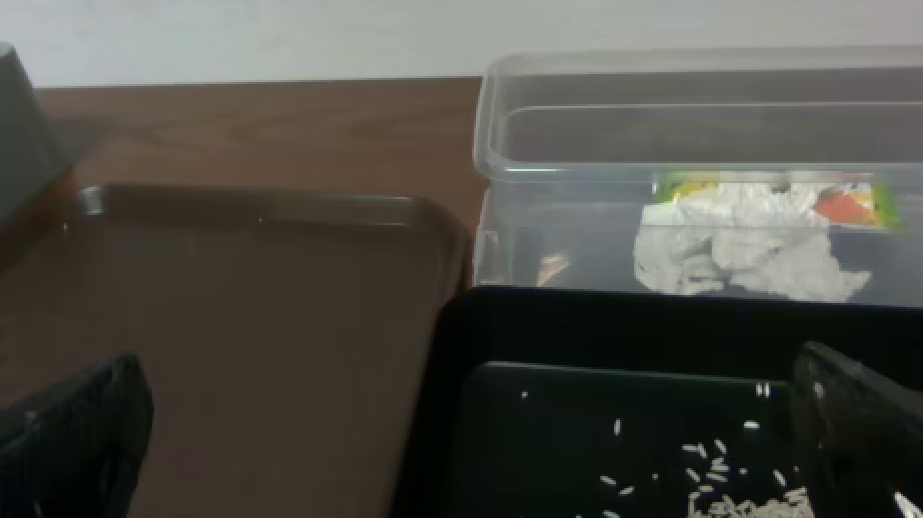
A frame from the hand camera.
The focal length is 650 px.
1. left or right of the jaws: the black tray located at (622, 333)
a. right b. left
a.
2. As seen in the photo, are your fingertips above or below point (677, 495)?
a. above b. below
a.
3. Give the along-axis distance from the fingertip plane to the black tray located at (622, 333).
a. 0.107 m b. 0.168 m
b.
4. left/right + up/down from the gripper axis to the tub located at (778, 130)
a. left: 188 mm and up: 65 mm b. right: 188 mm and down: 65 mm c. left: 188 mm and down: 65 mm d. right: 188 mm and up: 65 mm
b.
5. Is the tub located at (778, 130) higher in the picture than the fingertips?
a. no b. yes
b.
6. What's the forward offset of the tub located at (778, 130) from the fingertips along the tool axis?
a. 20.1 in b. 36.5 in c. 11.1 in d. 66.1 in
c.
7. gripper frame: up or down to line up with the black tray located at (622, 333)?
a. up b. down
b.
